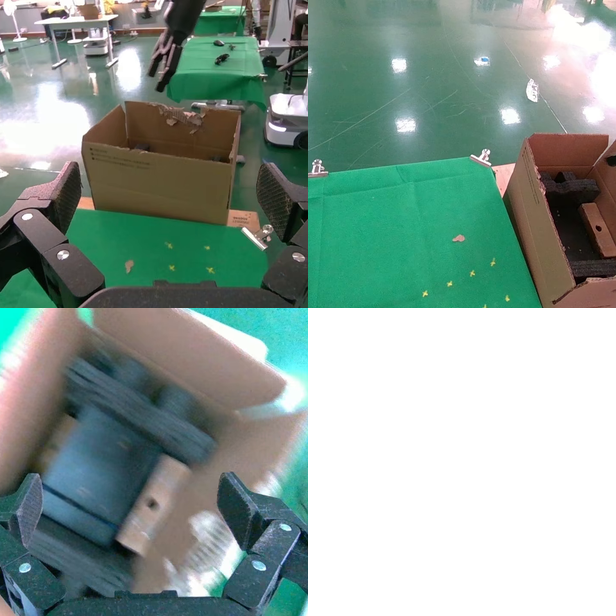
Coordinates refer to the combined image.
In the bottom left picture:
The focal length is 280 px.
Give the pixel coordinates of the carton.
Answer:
(185, 353)

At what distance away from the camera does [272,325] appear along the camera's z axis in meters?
0.448

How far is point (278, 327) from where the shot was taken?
1.475 feet

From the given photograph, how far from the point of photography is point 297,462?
18.56 inches

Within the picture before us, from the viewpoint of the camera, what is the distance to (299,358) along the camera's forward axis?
45.9 cm

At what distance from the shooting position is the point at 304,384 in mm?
465
